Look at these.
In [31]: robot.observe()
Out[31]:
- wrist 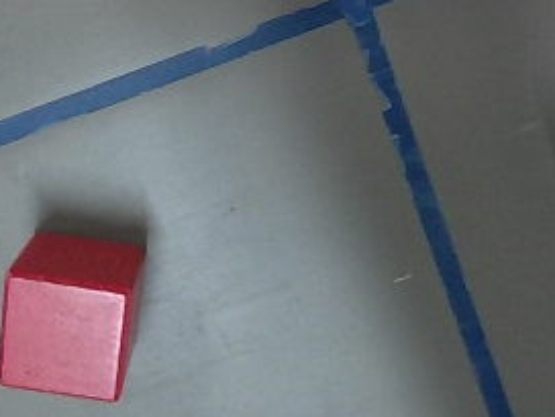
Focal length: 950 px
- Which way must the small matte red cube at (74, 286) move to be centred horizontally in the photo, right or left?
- Right
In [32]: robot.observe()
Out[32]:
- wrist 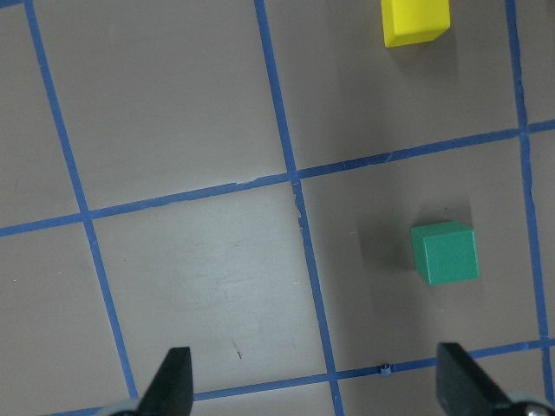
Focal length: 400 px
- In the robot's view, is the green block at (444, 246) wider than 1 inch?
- Yep
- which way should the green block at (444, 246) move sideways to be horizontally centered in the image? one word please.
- Left
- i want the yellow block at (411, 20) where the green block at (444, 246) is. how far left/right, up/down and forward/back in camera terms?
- 1.7 inches right / 8.0 inches down / 1.2 inches forward
